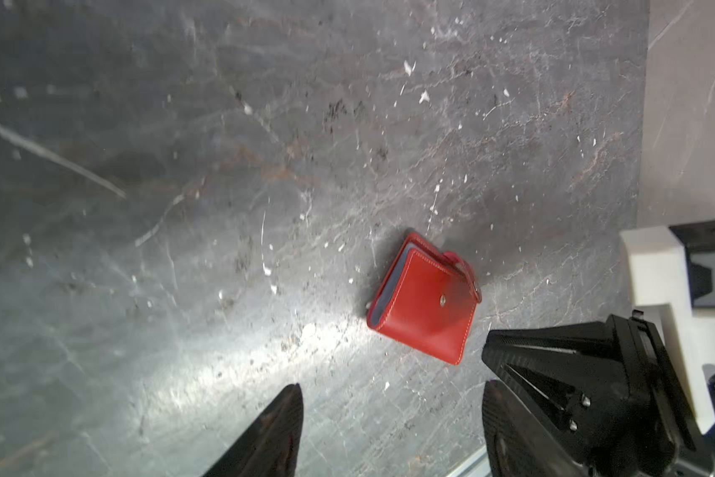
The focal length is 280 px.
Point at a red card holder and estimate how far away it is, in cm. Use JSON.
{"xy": [430, 295], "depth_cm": 23.5}
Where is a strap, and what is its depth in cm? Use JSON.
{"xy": [449, 256], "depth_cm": 26.3}
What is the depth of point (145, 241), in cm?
15.1
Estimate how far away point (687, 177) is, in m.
0.508
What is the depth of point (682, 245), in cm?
12.6
